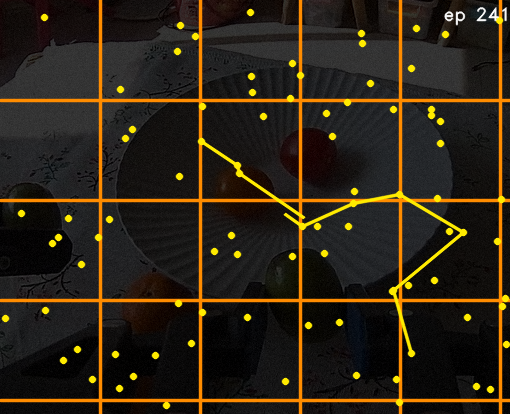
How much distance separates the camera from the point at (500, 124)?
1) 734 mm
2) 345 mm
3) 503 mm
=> 2
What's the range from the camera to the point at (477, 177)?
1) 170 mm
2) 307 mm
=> 2
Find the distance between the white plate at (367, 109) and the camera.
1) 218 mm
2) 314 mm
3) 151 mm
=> 2
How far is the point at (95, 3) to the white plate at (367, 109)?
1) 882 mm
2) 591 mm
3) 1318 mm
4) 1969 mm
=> 3
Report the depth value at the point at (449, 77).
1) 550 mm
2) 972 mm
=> 2
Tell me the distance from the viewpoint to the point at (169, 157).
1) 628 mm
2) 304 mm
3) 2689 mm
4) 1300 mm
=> 2
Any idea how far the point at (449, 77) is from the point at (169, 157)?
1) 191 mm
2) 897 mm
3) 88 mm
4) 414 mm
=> 2
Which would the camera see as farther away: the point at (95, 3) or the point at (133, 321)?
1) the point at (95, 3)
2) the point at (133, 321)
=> 1
